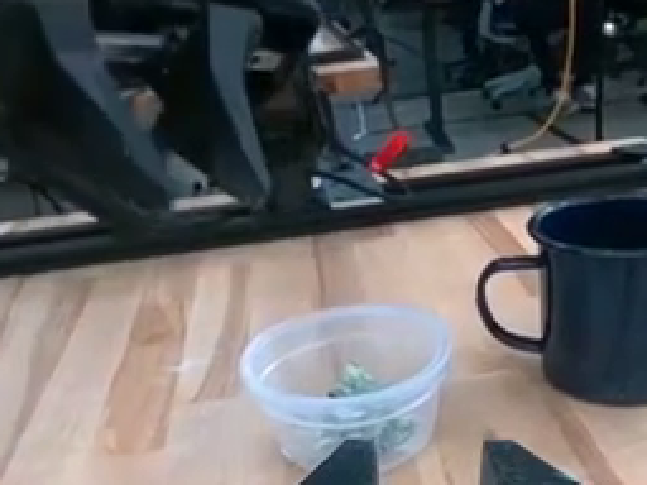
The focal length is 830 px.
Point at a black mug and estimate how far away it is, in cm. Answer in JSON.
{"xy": [615, 261], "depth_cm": 39.8}
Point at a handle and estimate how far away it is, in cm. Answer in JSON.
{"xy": [509, 263], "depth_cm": 45.6}
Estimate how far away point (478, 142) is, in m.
3.659
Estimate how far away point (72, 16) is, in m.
0.261
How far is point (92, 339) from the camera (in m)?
0.598
